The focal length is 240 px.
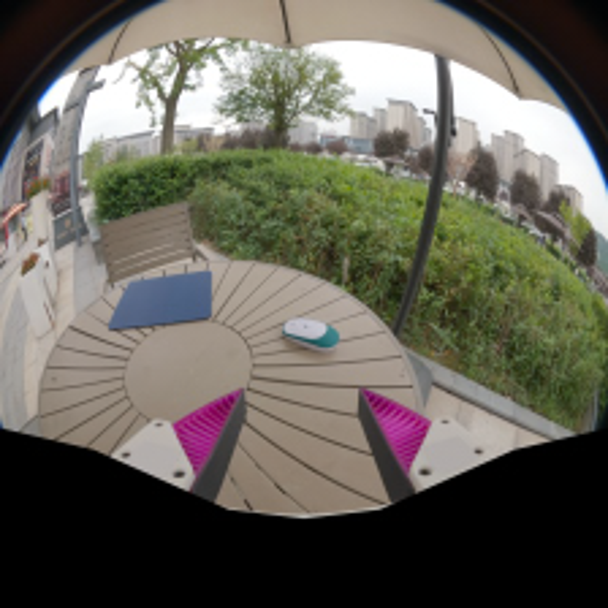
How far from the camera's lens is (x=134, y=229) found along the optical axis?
83.9cm

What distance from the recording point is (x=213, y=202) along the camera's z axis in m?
2.321

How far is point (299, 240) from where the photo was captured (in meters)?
1.930

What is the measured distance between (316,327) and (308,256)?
1.509 metres

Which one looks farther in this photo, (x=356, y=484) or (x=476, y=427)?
(x=476, y=427)

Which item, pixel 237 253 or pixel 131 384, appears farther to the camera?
pixel 237 253

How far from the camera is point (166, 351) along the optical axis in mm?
368

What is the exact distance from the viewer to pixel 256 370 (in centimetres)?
36.4

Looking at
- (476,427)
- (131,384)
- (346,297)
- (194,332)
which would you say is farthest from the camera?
(476,427)

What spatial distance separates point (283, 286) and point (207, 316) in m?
0.202

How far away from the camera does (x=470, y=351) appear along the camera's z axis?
126.3cm

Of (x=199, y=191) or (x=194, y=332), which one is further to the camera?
(x=199, y=191)

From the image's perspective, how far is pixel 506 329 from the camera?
1.119m

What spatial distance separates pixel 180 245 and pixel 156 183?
249.3 centimetres

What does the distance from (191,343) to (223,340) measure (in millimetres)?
62

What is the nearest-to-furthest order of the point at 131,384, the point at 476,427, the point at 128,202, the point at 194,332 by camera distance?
the point at 131,384 < the point at 194,332 < the point at 476,427 < the point at 128,202

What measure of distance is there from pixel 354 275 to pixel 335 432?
1.545m

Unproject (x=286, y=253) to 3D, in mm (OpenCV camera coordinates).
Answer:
(-155, -426, 2026)

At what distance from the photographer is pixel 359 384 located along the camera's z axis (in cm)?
35.6

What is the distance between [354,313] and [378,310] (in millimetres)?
1198

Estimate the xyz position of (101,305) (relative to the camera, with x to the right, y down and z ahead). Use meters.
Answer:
(-0.520, 0.006, 0.437)

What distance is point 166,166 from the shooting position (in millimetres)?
2486

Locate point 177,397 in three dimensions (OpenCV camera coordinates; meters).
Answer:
(-0.190, 0.142, 0.299)
